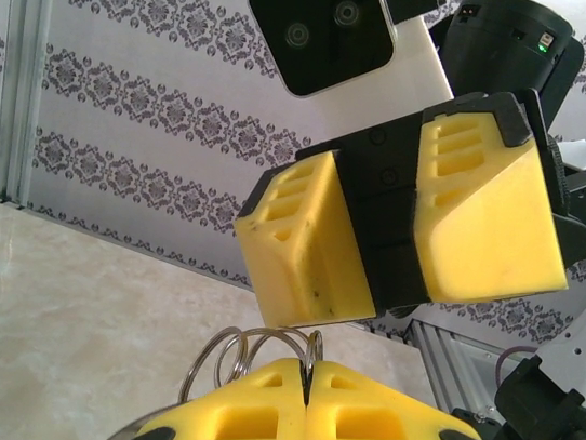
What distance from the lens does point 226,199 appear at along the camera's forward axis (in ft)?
2.335

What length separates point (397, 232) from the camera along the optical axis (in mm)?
157

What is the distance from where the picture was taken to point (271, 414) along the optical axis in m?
0.071

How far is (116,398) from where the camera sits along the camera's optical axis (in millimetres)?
402

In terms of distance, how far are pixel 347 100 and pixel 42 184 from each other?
0.728 meters

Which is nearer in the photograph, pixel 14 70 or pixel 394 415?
pixel 394 415

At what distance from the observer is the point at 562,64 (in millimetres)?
209

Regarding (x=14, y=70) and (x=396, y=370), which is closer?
(x=396, y=370)

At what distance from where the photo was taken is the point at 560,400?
15.27 inches

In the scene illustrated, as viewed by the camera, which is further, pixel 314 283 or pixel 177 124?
pixel 177 124

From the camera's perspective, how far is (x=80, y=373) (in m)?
0.415

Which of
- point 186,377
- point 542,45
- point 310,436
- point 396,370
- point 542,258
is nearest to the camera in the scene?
point 310,436

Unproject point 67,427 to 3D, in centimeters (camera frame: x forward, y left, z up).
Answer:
(35.9, 19.2, -17.7)

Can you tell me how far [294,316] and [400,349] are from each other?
1.968 ft

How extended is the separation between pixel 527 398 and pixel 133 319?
44.0 centimetres

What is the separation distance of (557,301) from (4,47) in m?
0.965

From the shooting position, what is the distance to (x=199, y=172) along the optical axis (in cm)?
70.1

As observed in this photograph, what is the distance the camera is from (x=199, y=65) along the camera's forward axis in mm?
646

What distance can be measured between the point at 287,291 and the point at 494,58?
0.554 ft

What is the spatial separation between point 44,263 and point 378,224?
0.533m

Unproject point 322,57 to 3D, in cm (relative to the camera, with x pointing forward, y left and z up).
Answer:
(15.2, -1.1, 5.8)

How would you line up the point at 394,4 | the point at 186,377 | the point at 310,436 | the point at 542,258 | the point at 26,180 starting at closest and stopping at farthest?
the point at 310,436 < the point at 542,258 < the point at 394,4 < the point at 186,377 < the point at 26,180

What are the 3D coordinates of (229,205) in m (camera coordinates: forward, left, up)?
(0.715, 0.105, 0.023)
